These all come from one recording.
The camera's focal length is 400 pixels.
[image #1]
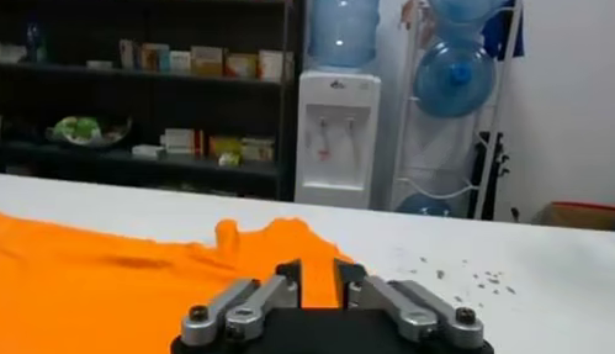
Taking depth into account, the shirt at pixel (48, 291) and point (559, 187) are 2.0 m apart.
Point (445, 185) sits 1.9 m from the camera.
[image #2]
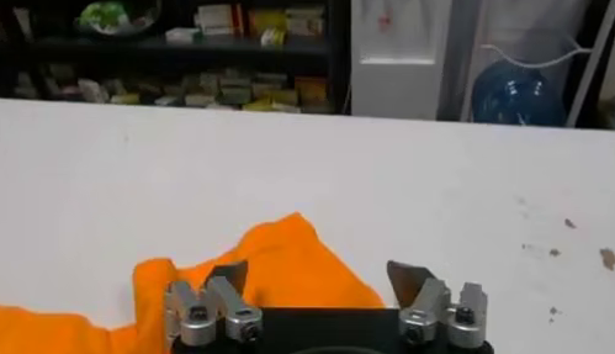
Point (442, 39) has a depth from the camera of 1.3 m.
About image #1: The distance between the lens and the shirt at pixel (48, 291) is 0.4 m.
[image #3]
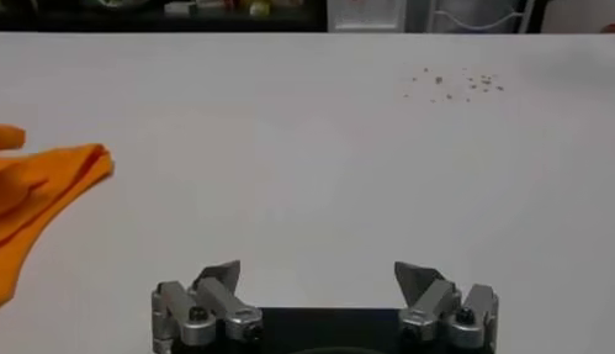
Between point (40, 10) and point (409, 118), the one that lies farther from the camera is point (40, 10).
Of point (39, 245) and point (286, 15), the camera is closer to point (39, 245).
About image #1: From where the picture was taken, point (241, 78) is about 1.7 m away.
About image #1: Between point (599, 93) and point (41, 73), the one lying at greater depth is point (41, 73).
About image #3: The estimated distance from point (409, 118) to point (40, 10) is 2.2 m.
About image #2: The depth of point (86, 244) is 0.3 m.
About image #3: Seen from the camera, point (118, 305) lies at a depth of 0.3 m.
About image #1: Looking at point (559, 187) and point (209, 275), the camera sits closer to point (209, 275).
